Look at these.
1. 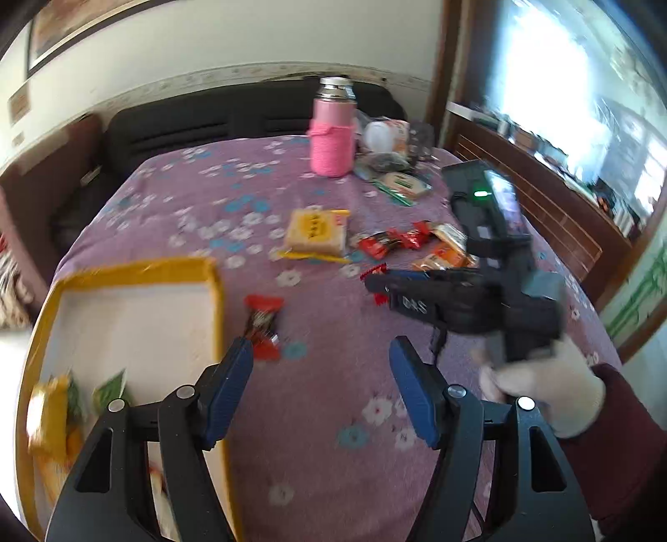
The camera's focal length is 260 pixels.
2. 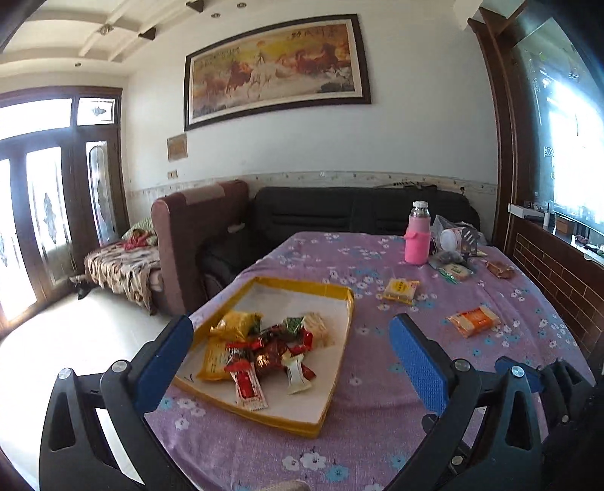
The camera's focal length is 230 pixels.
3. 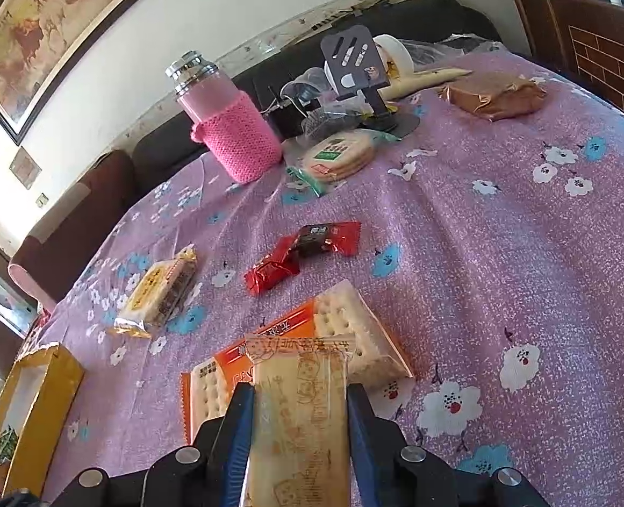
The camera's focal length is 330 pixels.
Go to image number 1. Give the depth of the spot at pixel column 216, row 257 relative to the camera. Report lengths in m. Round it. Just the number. 0.29
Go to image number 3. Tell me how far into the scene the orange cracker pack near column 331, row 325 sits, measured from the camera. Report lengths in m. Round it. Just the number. 0.16
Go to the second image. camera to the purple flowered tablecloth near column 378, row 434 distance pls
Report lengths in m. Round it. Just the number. 0.20
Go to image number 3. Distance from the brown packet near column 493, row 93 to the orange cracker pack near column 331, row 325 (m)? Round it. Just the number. 0.25
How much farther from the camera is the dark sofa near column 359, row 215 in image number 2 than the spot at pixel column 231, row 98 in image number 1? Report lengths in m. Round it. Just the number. 0.54
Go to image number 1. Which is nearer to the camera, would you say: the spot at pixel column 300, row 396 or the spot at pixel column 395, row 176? spot at pixel column 300, row 396
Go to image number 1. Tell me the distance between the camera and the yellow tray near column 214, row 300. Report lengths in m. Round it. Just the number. 0.20
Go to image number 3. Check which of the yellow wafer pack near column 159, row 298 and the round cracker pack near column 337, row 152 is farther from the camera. round cracker pack
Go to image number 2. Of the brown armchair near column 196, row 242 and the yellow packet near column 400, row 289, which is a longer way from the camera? brown armchair
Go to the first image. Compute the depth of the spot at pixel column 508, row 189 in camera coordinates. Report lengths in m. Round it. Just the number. 0.14
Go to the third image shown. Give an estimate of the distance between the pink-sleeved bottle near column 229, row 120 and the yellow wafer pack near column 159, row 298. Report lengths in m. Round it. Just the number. 0.22
